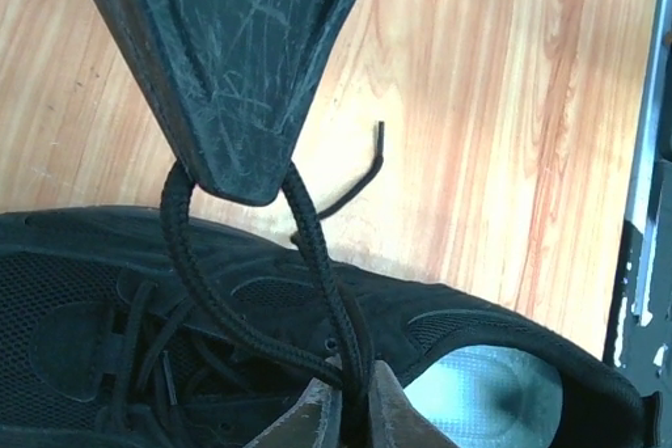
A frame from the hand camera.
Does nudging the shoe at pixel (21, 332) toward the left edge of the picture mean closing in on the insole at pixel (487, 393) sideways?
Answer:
No
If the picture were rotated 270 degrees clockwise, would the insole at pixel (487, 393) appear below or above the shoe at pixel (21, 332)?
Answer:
Above
